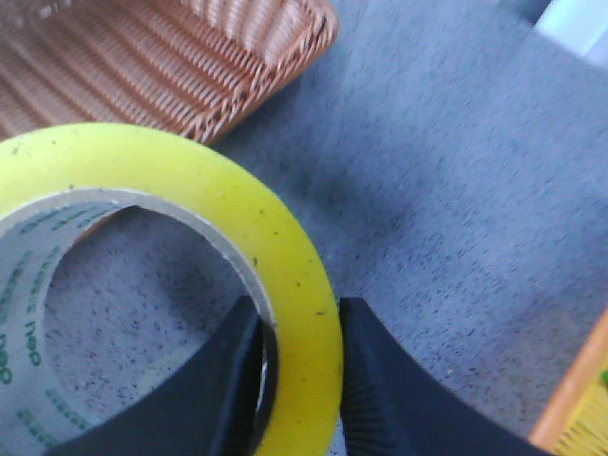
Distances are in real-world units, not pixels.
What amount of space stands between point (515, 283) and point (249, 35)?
26.5 cm

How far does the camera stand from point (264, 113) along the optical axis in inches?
13.66

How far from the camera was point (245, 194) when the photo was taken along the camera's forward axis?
96mm

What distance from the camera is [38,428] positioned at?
120 mm

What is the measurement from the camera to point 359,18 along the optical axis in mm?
404

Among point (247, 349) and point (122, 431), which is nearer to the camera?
point (122, 431)

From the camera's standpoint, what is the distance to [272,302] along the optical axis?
0.10 meters

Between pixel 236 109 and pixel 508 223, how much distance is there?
0.671 feet

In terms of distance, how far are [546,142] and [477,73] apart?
7.9 centimetres

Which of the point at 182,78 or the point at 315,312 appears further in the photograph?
the point at 182,78

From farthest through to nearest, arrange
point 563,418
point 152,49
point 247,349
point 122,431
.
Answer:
point 152,49 → point 563,418 → point 247,349 → point 122,431

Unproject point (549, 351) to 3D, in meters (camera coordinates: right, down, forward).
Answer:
(0.142, 0.078, 0.275)

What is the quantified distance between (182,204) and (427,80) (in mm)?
329

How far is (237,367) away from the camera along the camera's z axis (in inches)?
3.25

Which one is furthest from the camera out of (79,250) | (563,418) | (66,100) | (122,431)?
(66,100)

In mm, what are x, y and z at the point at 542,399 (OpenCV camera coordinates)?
(131, 101, 262)

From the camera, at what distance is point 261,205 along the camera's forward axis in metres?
0.10

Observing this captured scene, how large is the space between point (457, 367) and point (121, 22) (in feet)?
1.13

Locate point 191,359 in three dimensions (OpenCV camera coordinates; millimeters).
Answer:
(-21, 25, 83)

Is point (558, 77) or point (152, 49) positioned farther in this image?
point (558, 77)

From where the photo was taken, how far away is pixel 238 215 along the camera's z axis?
0.10 meters

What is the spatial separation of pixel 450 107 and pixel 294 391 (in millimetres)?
320

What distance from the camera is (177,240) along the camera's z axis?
296 millimetres
